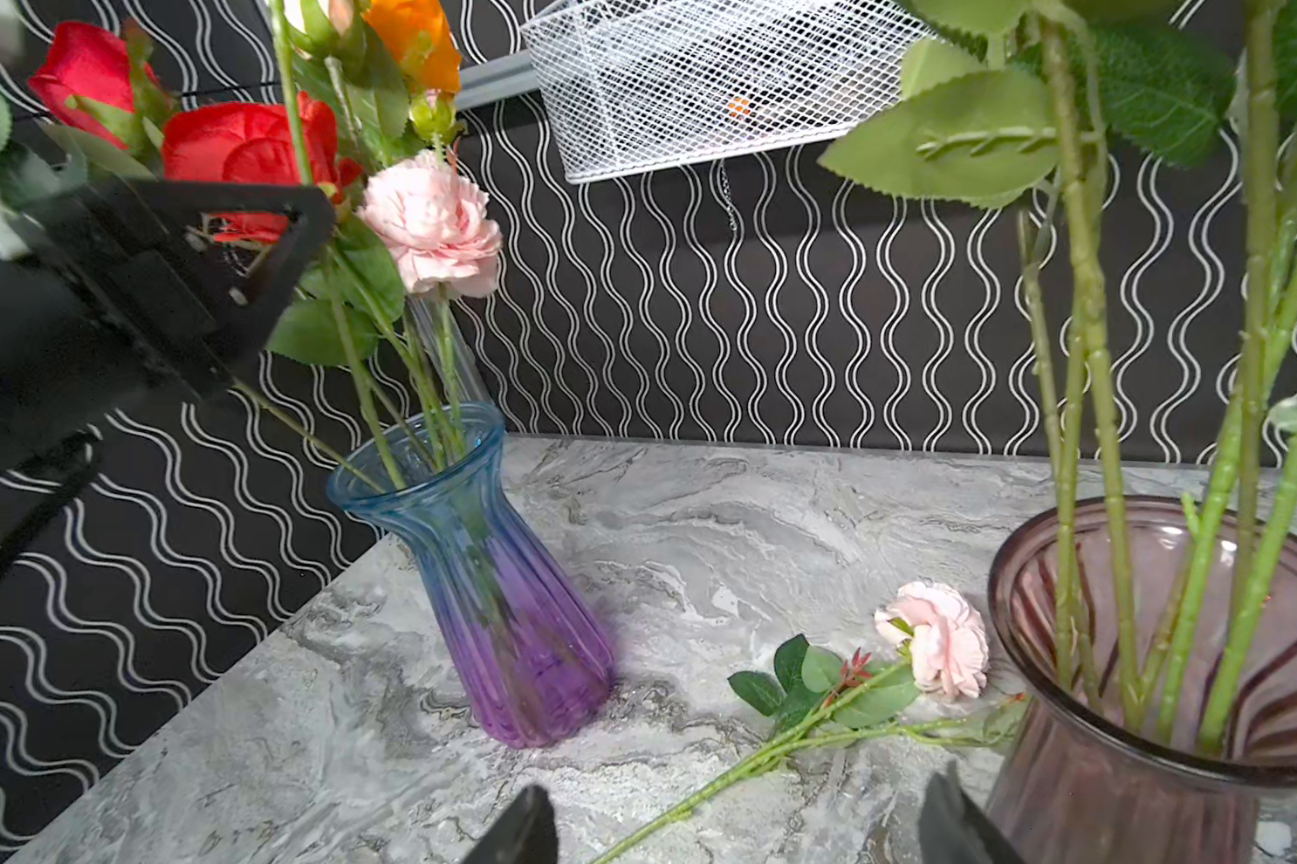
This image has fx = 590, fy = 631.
<question>If the brown vase seen at (1125, 817) were picked up and set down at the pale pink flower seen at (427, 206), which way would it have moved across the image: left or right?
1) right 2) left</question>
<answer>2</answer>
<question>in this photo, which way does the brown vase seen at (1125, 817) have to slide to end up at the mauve vase seen at (519, 628): right or left?
1) right 2) left</question>
<answer>2</answer>
<question>Considering the gripper fingers open to 10 centimeters, is the pale pink flower too wide to fit between them?
1) No 2) Yes</question>
<answer>1</answer>
<question>Down or up in the picture: which way must the brown vase seen at (1125, 817) go to end up at the pale pink flower?
1) up 2) down</question>
<answer>1</answer>
<question>Which way, up or down in the image, would the mauve vase seen at (519, 628) have to slide to end up at the pale pink flower?
1) down 2) up</question>
<answer>2</answer>
<question>From the camera's viewpoint, does the brown vase seen at (1125, 817) sit closer or farther than the mauve vase seen at (519, 628)?
1) farther 2) closer</question>
<answer>2</answer>
